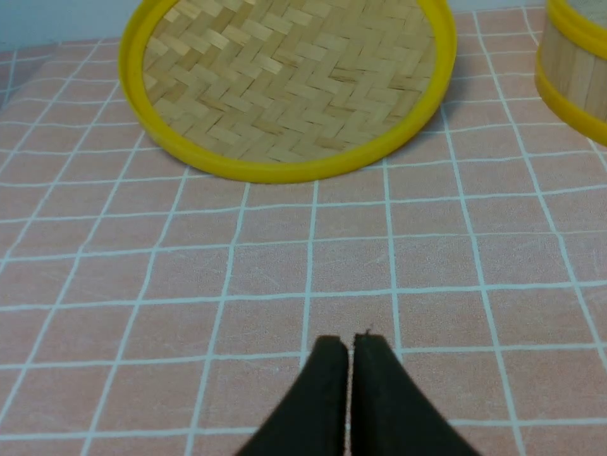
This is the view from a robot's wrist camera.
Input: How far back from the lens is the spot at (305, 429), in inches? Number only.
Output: 3.1
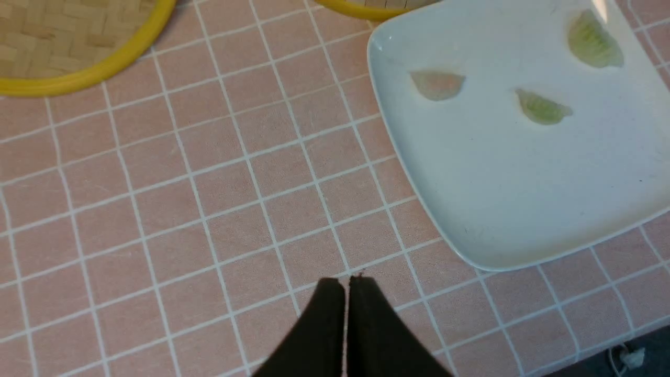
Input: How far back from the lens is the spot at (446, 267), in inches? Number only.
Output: 14.9
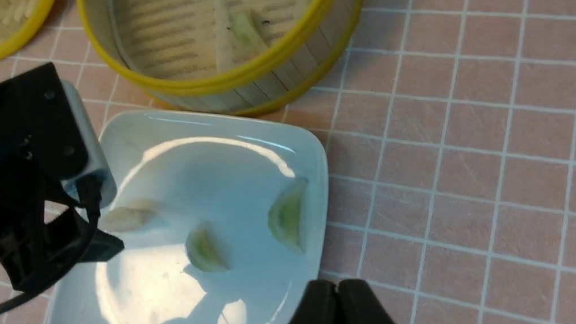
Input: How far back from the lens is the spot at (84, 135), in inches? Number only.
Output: 12.9
